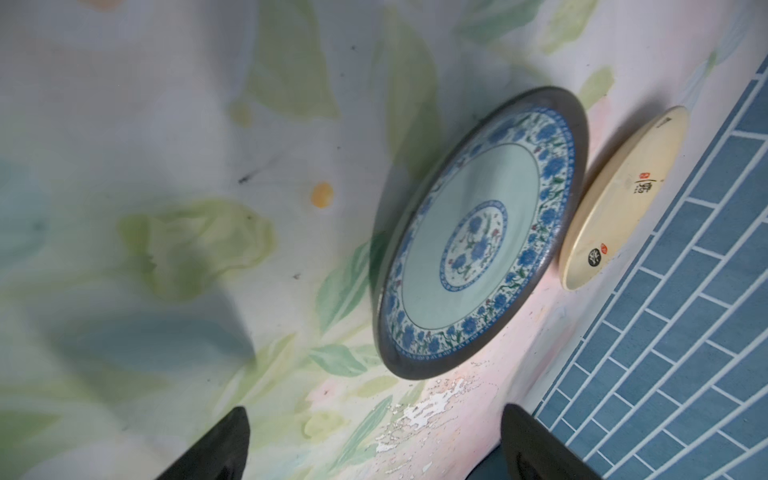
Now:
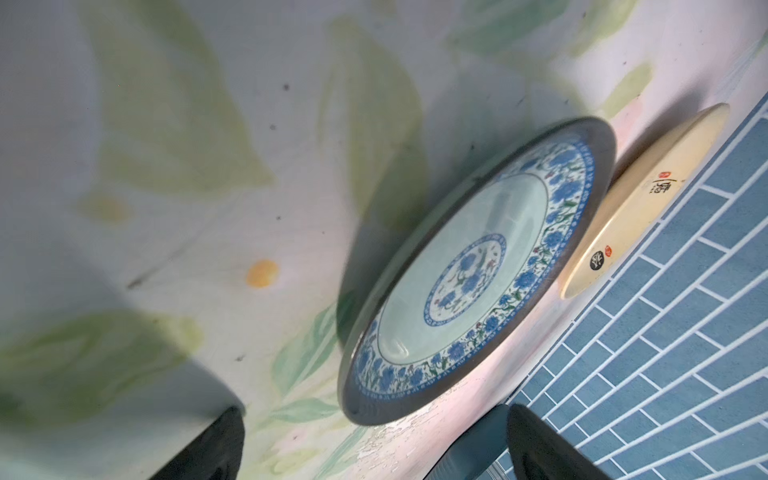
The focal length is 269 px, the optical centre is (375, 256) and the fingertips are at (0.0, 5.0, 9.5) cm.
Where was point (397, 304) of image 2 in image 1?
[417, 254]
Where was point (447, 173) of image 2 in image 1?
[455, 133]
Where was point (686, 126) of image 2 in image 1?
[651, 123]
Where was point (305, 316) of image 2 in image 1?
[347, 247]
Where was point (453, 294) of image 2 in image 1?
[464, 257]
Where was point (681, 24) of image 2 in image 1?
[630, 38]
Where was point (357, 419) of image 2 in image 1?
[386, 359]
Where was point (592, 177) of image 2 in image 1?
[573, 153]
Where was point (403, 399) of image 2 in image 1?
[423, 362]
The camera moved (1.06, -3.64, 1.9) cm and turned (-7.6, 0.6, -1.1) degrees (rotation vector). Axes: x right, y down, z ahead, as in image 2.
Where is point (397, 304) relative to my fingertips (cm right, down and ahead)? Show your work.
Match in image 1: (417, 254)
Lens distortion: small
Corrected for the turn = (417, 254) rotated by (7.6, -0.6, 1.1) degrees = (415, 219)
Shift in y = 219 - 304 = -85 px
Pixels from centre = 219 - 256 = -37 px
Depth = (focal length × move down - pixels from centre × move ahead) / shift = (269 × (-3.64) - (-37) × 1.9) / (-85) = (-979.16 - (-70.3)) / (-85) = -908.86 / (-85) = 10.7 cm
Right of the camera = (x - centre x) × depth / focal length = (397 - 375) × 10.7 / 269 = 0.9 cm
Down from the camera = (y - centre y) × depth / focal length = (304 - 256) × 10.7 / 269 = 1.9 cm
From the fingertips = (right, down, depth) - fingertips = (0.9, 1.9, 10.7) - (0.0, 5.0, 9.5) = (0.9, -3.1, 1.2) cm
Is that point where the fingertips would close? no
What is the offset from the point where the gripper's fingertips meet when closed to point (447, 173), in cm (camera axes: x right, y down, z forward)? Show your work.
Match in image 1: (455, 133)
Lens distortion: small
Corrected for the turn = (455, 133) rotated by (7.6, -0.6, 1.1) degrees = (461, 89)
Shift in y = 89 - 173 = -84 px
Pixels from centre = 89 - 256 = -167 px
Depth = (focal length × move down - pixels from centre × move ahead) / shift = (269 × (-3.64) - (-167) × 1.9) / (-84) = (-979.16 - (-317.3)) / (-84) = -661.86 / (-84) = 7.9 cm
Right of the camera = (x - centre x) × depth / focal length = (447 - 375) × 7.9 / 269 = 2.1 cm
Down from the camera = (y - centre y) × depth / focal length = (173 - 256) × 7.9 / 269 = -2.4 cm
From the fingertips = (right, down, depth) - fingertips = (2.1, -2.4, 7.9) - (0.0, 5.0, 9.5) = (2.1, -7.4, -1.6) cm
Is that point where the fingertips would close? no
